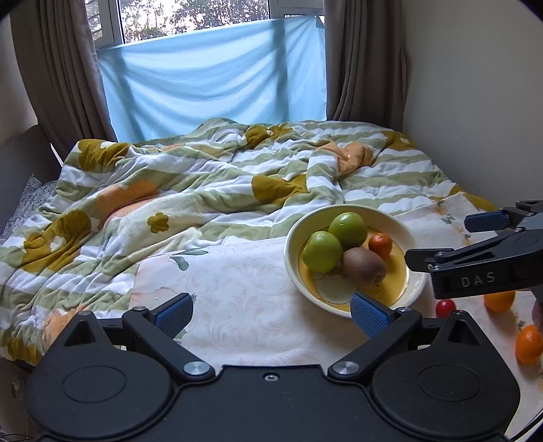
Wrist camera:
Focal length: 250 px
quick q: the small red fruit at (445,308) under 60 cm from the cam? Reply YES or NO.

YES

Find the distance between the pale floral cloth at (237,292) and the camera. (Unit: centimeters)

Its depth is about 32.4 cm.

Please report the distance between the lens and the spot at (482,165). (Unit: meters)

The depth is 0.716 m.

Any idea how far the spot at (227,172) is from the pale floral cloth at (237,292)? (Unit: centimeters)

It's about 57.0 cm.

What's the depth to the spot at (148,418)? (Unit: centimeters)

About 4.0 cm.

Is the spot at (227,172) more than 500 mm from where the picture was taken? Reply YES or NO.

YES

